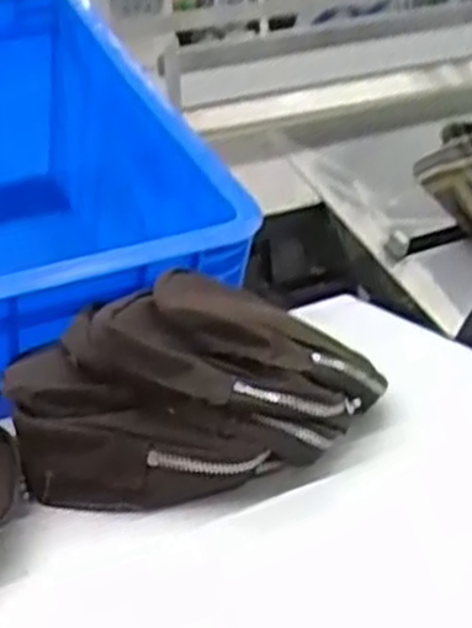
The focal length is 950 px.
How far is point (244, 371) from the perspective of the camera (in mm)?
495

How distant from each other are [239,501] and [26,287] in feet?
0.661

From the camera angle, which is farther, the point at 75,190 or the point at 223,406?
the point at 75,190

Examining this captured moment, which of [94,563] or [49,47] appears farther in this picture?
[49,47]

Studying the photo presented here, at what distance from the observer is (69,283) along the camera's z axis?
0.593m

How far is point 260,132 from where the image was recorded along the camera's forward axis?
3.752 ft

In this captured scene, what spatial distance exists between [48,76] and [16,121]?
0.260 feet

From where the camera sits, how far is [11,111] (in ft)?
3.147

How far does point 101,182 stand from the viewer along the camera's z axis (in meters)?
0.891

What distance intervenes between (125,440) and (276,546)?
3.61 inches

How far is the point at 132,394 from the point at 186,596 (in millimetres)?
106

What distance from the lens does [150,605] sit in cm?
45.3

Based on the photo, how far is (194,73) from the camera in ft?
3.791

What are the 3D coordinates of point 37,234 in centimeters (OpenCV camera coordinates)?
(-19.8, -7.9, 94.9)

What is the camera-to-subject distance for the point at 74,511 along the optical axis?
18.77 inches

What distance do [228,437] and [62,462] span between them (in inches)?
3.40

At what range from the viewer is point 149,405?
481mm

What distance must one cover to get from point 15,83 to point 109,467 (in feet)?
1.890

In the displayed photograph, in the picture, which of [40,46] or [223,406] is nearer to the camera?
[223,406]

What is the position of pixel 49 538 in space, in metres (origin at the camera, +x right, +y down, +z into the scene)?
(-0.092, 0.111, 0.457)

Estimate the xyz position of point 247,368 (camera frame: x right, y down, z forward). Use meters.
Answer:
(0.006, 0.029, 0.496)
